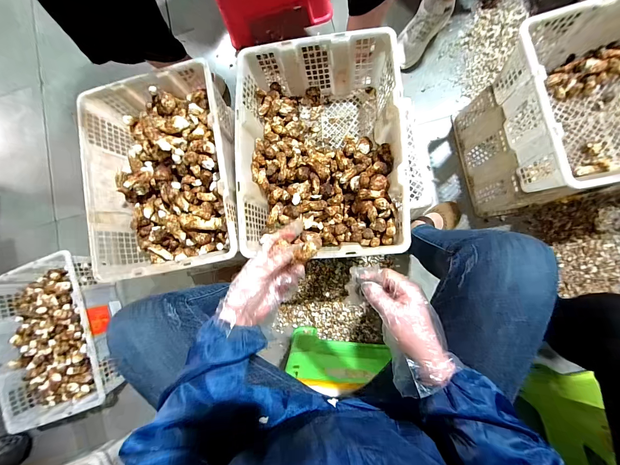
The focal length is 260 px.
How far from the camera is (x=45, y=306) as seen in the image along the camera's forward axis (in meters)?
0.854

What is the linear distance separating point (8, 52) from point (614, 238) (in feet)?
7.631

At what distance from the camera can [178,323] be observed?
447 mm

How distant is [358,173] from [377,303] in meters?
0.361

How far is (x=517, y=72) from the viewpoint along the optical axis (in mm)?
581

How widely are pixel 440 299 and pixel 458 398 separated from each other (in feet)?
0.489

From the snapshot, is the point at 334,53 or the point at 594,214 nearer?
the point at 334,53

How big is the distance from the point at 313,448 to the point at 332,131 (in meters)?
0.694

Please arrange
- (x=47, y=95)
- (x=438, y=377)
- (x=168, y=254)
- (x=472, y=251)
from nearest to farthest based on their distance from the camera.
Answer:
1. (x=438, y=377)
2. (x=472, y=251)
3. (x=168, y=254)
4. (x=47, y=95)

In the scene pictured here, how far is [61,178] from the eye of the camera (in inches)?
41.40

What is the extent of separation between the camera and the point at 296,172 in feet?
2.182

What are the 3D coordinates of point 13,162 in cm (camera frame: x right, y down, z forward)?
(-115.2, -27.2, 101.6)

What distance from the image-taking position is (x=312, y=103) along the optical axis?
2.365 feet

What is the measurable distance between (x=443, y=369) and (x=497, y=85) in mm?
720

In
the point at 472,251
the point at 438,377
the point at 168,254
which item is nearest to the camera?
the point at 438,377

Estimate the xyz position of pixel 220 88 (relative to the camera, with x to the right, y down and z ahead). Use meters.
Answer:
(-0.316, -0.509, 0.919)

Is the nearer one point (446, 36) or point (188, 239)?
point (188, 239)

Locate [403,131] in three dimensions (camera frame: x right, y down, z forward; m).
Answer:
(0.188, -0.203, 0.526)

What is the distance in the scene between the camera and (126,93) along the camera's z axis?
2.184ft

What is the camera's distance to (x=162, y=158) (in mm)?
643

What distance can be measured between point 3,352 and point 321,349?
1084mm

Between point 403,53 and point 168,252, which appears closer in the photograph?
point 168,252

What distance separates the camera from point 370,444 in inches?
9.74
